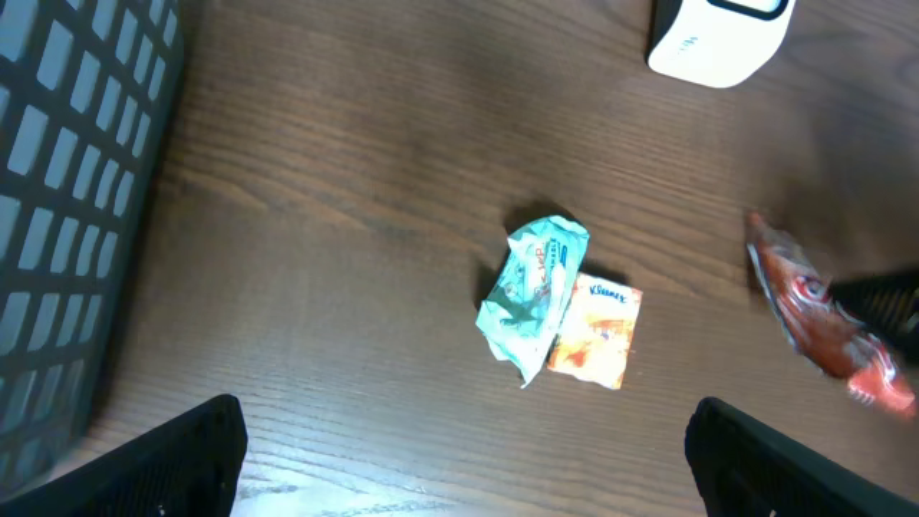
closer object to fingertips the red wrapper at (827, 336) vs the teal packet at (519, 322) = teal packet
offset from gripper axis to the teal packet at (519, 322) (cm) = right by 4 and down by 10
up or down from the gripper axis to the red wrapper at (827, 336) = down
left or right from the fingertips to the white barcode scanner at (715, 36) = right
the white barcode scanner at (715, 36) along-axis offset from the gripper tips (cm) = 33
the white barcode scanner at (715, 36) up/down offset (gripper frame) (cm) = up by 7
